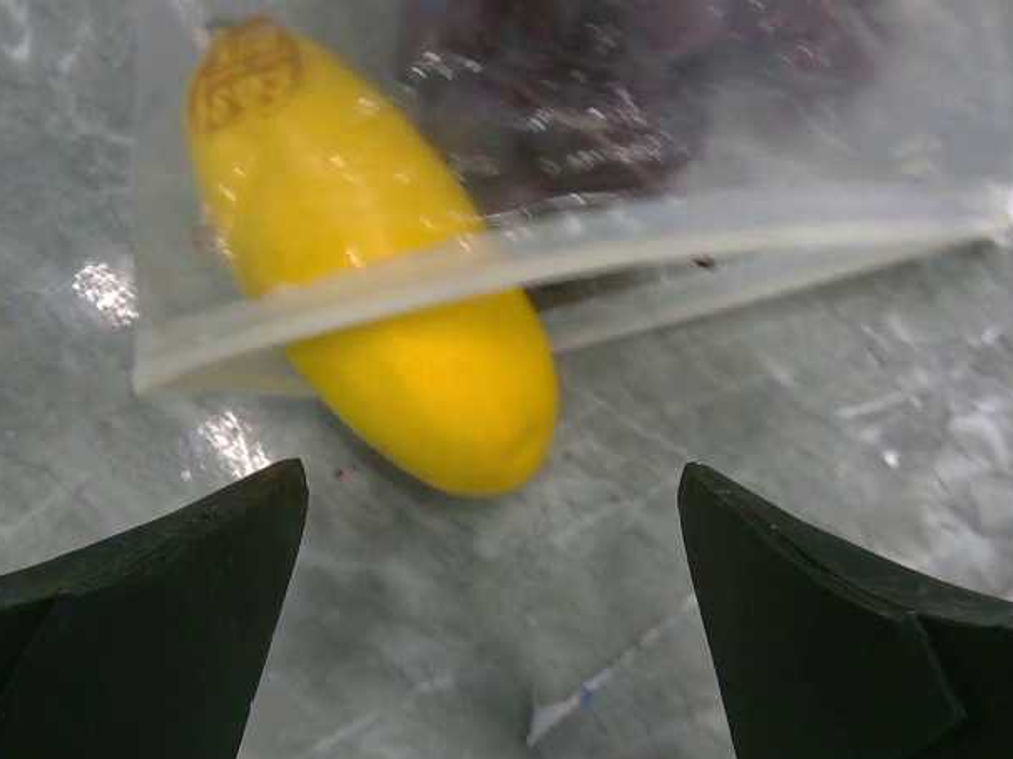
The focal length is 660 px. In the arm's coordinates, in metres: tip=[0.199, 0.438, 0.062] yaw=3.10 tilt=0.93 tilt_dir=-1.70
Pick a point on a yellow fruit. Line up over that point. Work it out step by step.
Yellow fruit: pixel (320, 183)
Going straight down, the gripper lands at: (489, 479)
Offset right in the picture ≈ -0.035 m
Offset up in the picture ≈ 0.060 m
Picture right, in the arm's axes = (cos(yaw), sin(yaw)) = (cos(3.10), sin(3.10)) = (-0.999, 0.042)
Picture up, in the arm's axes = (-sin(yaw), cos(yaw)) = (-0.042, -0.999)
Move = offset right × picture right + offset up × picture up = -0.035 × (-0.999, 0.042) + 0.060 × (-0.042, -0.999) = (0.032, -0.061) m
New position = tip + move = (0.199, 0.438) + (0.032, -0.061) = (0.231, 0.377) m
Distance to move = √(0.032² + (-0.061)²) = 0.069 m
Lined up before moving (within 0.02 m)? 0.069 ≥ 0.02, so no
